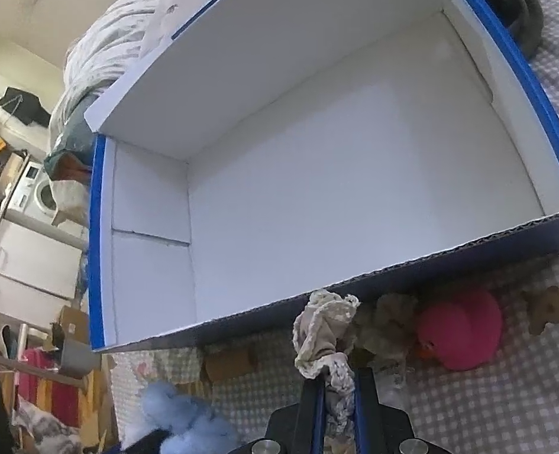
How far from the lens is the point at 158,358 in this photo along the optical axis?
37.9cm

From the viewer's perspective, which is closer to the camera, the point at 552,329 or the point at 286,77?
the point at 552,329

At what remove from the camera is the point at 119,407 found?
43.4cm

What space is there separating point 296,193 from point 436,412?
0.203m

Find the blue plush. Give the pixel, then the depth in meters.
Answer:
[188, 422], 0.228 meters

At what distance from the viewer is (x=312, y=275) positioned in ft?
0.908

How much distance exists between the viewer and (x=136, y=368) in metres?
0.408

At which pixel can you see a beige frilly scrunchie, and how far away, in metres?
(322, 333), 0.112 metres

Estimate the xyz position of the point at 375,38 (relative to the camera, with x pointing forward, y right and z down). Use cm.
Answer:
(28.3, 7.6, -16.9)

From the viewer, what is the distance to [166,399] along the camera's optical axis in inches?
9.13

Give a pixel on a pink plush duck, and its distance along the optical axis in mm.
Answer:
[461, 330], 165 mm

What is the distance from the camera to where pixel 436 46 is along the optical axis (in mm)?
247

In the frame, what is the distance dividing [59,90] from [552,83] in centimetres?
390.9

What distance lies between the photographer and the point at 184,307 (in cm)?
35.9

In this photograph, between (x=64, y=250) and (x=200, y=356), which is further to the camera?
(x=64, y=250)

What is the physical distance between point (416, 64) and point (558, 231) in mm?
199

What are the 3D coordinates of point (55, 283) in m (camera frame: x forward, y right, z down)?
(2.370, -1.717, 0.341)

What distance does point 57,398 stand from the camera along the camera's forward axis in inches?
51.53

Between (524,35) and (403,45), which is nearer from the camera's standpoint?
(524,35)

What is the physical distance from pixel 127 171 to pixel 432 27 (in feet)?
1.044
